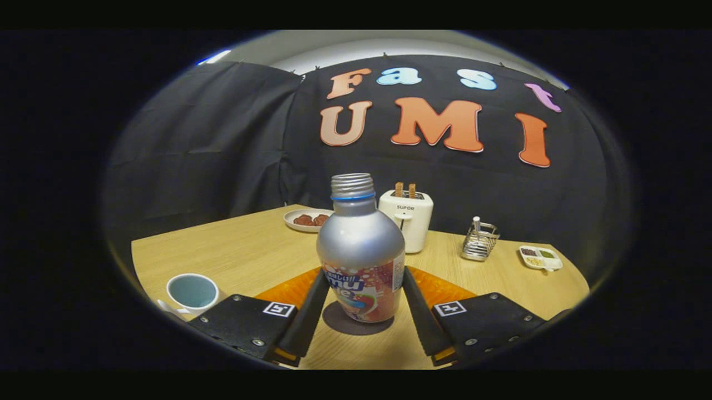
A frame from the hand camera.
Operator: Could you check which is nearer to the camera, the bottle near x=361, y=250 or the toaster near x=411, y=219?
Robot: the bottle
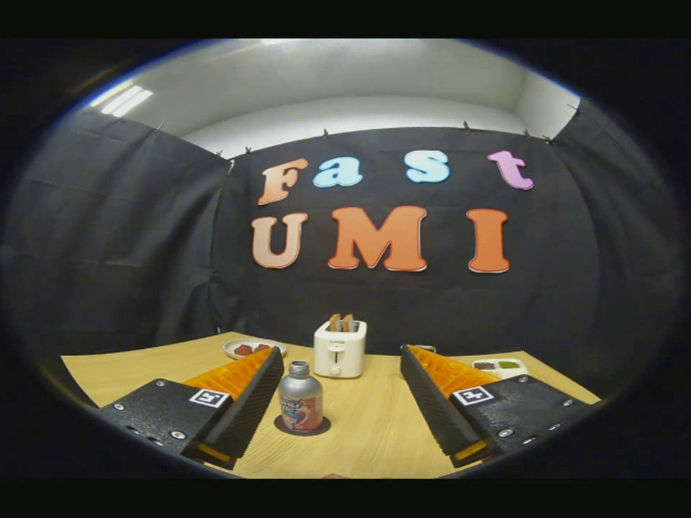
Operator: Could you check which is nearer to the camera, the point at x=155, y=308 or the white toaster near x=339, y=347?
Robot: the white toaster near x=339, y=347
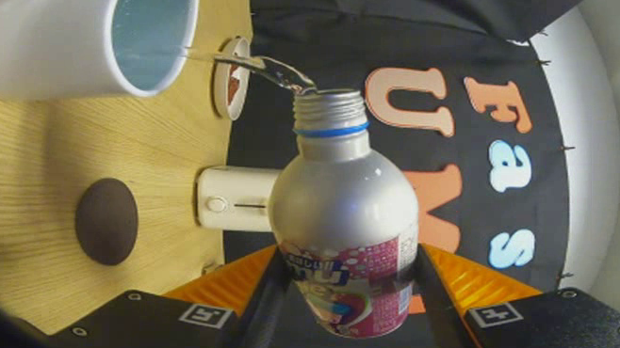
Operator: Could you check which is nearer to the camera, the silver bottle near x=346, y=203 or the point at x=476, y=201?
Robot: the silver bottle near x=346, y=203
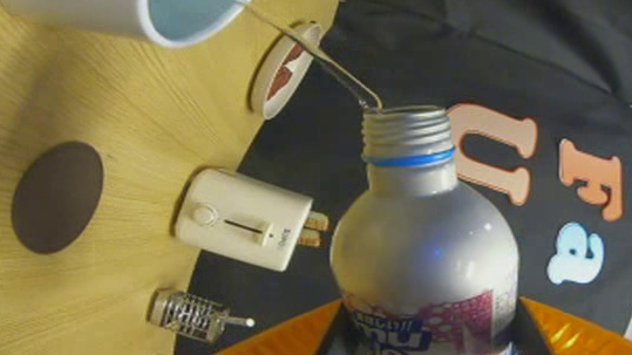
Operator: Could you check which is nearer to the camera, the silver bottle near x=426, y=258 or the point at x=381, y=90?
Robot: the silver bottle near x=426, y=258
